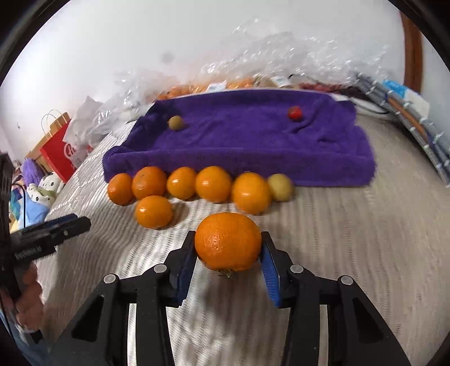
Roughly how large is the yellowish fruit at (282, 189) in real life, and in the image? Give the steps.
Physical span ≈ 2.6 cm
Endpoints: (276, 173), (287, 201)
Span in the image = sqrt((287 - 276)^2 + (201 - 173)^2) = 30 px
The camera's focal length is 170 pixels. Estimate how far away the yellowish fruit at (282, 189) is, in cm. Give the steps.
Distance from the camera = focal length * physical span / span in the image = 170 * 2.6 / 30 = 14.7 cm
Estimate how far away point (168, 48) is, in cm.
36.7
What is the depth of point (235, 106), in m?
0.305
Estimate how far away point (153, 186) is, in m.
0.168
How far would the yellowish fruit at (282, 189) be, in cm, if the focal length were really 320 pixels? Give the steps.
Distance from the camera = focal length * physical span / span in the image = 320 * 2.6 / 30 = 27.7 cm
